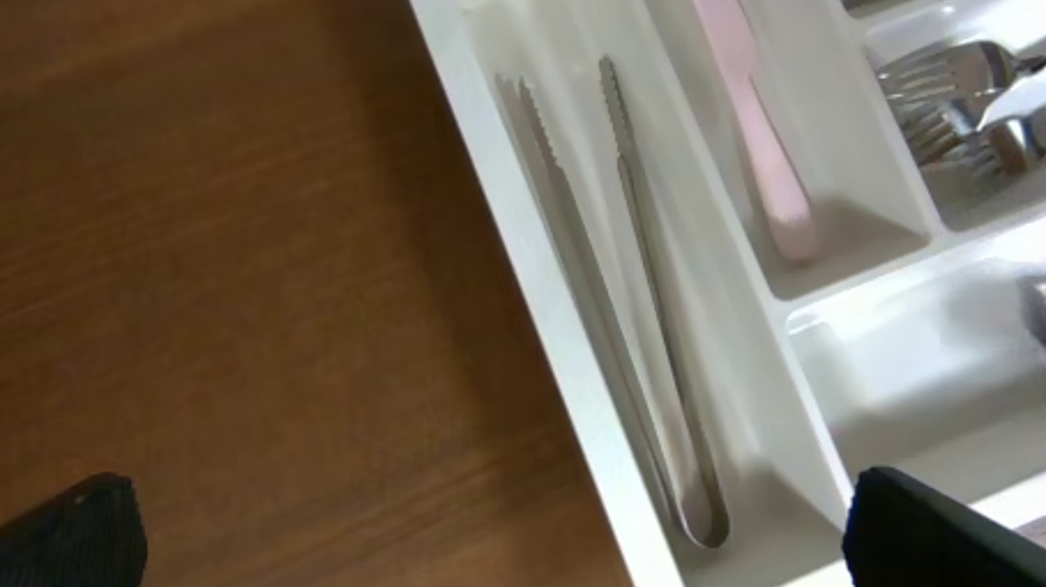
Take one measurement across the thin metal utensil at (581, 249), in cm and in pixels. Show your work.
Real size ≈ 23.8 cm
Edge pixels: (503, 79), (718, 545)
Apparent size = √((718 - 503)² + (545 - 79)²) = 513 px
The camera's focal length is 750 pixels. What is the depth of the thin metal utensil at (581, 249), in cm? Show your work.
Depth = focal length × real size / apparent size = 750 × 23.8 / 513 = 34.8 cm
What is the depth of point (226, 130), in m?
0.363
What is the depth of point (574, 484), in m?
0.343
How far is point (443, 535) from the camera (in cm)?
33.8
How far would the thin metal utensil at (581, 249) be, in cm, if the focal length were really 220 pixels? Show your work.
Depth = focal length × real size / apparent size = 220 × 23.8 / 513 = 10.2 cm
